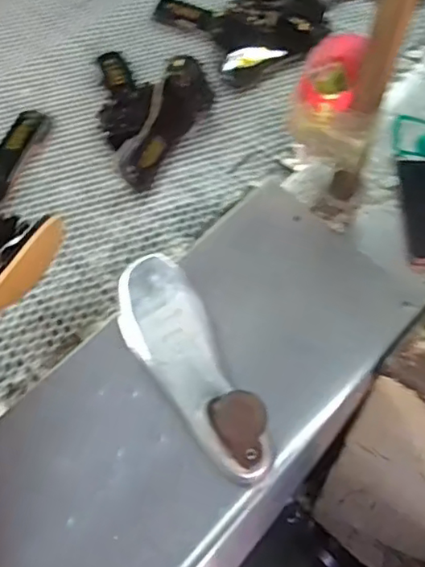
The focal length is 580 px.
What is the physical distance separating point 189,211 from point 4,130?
13.76 inches

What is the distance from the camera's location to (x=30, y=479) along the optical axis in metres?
0.588

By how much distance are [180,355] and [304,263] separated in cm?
18.7

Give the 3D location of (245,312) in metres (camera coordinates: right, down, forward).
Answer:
(0.037, 0.031, 0.663)

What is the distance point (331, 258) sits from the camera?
2.336 feet

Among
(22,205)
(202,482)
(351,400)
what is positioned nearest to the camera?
(202,482)

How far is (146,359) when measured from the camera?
2.097ft

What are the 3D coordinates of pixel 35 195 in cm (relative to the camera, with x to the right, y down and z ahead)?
(-25.9, -12.8, 82.9)

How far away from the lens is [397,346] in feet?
2.174

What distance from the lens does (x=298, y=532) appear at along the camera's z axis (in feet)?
3.966

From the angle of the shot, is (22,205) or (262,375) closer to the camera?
(262,375)

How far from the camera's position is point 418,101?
87.3 cm

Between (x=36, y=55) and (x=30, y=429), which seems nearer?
(x=30, y=429)

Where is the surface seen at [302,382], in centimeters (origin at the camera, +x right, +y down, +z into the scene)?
(9.4, 10.3, 63.5)

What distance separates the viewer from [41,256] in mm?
624

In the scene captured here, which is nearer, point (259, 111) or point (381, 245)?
point (381, 245)

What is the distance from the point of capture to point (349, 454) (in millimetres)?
881

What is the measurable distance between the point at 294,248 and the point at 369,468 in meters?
0.359

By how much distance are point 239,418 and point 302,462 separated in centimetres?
12.7

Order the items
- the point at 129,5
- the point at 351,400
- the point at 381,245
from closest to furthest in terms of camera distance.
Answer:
the point at 351,400 → the point at 381,245 → the point at 129,5

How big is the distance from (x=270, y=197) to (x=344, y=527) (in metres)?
0.680

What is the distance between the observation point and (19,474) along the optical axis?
0.590m

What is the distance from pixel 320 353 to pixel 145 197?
338 mm
